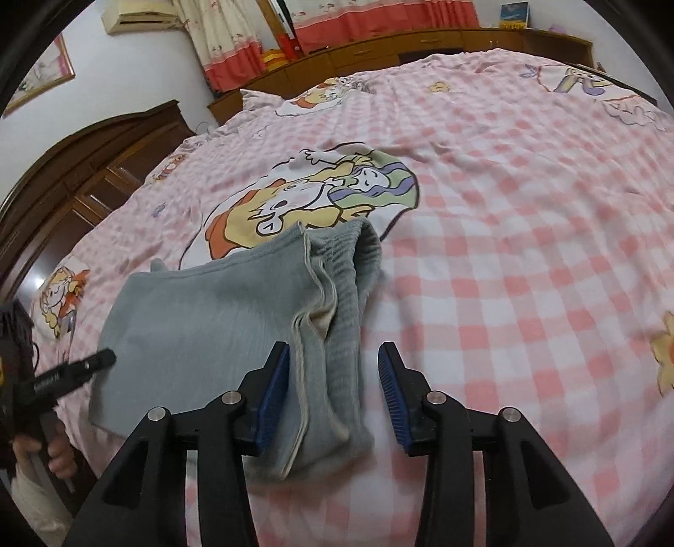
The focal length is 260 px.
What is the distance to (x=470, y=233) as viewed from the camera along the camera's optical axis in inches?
6.67

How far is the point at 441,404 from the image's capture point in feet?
0.233

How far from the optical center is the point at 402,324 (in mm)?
143

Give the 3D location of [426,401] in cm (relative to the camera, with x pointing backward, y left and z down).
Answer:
(-7.3, -2.8, 3.8)

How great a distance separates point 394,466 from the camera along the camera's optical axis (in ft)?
0.325

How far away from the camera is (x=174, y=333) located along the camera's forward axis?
0.168m

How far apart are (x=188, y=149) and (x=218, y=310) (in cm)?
109.4

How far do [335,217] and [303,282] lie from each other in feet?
0.312

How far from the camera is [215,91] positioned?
176.3 cm

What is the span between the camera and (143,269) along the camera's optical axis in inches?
14.43

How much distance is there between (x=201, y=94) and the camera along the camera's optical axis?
5.478 ft

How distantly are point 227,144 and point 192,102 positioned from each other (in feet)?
5.607

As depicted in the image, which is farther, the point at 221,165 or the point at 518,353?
the point at 221,165

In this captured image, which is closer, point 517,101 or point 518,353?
point 518,353

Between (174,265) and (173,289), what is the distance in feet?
0.487

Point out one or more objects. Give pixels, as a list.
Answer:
- dark wooden headboard (84,168)

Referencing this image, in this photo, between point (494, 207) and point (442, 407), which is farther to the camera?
point (494, 207)

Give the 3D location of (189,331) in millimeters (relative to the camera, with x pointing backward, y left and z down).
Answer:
(-163, 107, 35)
